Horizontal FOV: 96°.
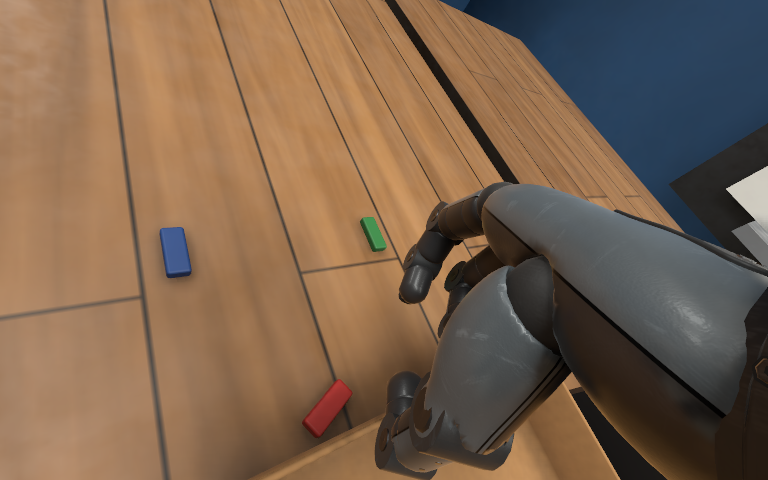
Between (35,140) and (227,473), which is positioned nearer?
(227,473)

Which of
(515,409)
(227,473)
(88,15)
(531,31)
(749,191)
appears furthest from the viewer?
(531,31)

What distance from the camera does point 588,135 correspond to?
91.2 centimetres

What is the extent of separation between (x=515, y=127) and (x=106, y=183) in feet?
2.14

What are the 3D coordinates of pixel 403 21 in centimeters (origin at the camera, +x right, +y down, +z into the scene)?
(4.1, -45.5, 72.4)

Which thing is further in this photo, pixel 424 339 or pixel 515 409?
pixel 424 339

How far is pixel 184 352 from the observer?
0.665ft

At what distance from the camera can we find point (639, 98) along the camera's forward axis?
1.60 meters

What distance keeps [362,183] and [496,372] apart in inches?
11.75

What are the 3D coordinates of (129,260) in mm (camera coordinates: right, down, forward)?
(-157, 13, 215)

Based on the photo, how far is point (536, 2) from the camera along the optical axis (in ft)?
6.36

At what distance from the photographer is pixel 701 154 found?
57.16 inches

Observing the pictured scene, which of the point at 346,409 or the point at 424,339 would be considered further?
the point at 424,339

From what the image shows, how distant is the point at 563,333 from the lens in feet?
0.23

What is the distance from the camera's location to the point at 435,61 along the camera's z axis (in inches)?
26.15

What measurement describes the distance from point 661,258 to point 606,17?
2.20 m

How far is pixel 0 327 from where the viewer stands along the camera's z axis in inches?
6.71

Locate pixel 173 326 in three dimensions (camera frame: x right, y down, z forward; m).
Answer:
(-0.125, 0.052, 0.207)

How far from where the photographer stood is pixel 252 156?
30.9cm

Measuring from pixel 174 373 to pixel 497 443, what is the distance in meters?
0.18

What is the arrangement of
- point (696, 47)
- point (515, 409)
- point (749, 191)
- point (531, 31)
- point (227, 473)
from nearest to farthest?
point (515, 409), point (227, 473), point (749, 191), point (696, 47), point (531, 31)

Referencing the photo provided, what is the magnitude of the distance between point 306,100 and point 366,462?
13.93 inches

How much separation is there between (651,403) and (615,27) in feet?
7.16
